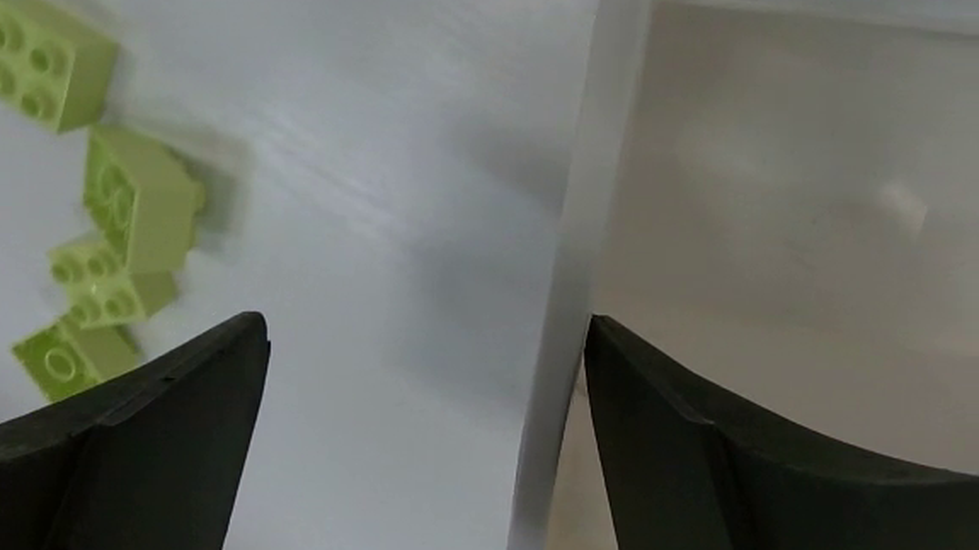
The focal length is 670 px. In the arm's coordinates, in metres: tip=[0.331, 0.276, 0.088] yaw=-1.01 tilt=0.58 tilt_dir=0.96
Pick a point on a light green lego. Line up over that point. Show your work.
Light green lego: at (38, 58)
Spot straight below the gripper: (486, 231)
Error right in the image ≈ -0.140 m
Error up in the image ≈ 0.054 m
Image right, in the arm's axes = (cos(yaw), sin(yaw)) = (cos(-1.01), sin(-1.01)) = (0.532, -0.847)
Image up, in the arm's axes = (-sin(yaw), cos(yaw)) = (0.847, 0.532)
Move = error right · image right + error up · image up = -0.140 · (0.532, -0.847) + 0.054 · (0.847, 0.532) = (-0.029, 0.147) m
New position = tip + move = (0.331, 0.276) + (-0.029, 0.147) = (0.302, 0.423) m
Distance to move = √((-0.029)² + 0.147²) = 0.150 m
Lined up already (within 0.02 m)? 0.150 ≥ 0.02, so no
